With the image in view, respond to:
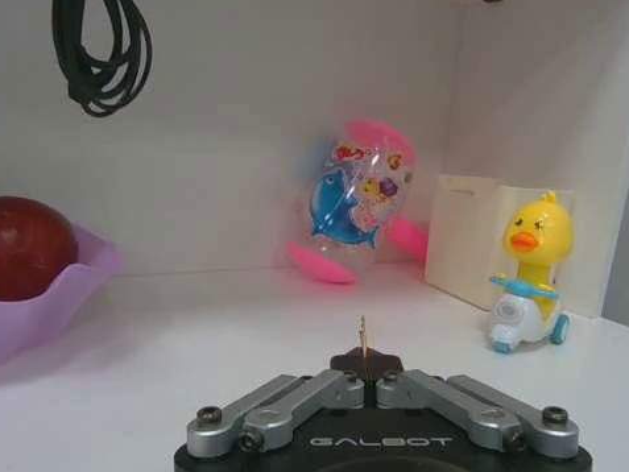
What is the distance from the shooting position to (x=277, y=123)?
526mm

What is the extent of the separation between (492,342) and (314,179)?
0.289 meters

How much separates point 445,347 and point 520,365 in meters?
0.061

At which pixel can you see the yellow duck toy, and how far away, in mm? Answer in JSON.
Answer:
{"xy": [528, 273], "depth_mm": 424}

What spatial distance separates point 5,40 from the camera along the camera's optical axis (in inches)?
15.53

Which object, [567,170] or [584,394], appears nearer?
[584,394]

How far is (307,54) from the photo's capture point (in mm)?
520

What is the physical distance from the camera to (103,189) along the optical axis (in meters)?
0.457

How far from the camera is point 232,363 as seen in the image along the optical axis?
0.335 metres

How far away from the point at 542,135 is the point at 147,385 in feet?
1.671

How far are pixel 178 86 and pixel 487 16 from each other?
0.421 m

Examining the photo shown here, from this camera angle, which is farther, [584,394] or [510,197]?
[510,197]

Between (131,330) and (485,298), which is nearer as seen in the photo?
(131,330)

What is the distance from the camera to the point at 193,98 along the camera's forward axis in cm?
47.3

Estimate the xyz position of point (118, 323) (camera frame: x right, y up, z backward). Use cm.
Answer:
(-16.0, -7.2, -38.3)

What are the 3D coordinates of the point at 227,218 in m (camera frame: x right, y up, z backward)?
(-0.099, 0.020, -0.529)

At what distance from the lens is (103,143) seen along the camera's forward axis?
44.6 centimetres

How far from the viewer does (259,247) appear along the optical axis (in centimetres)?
56.0
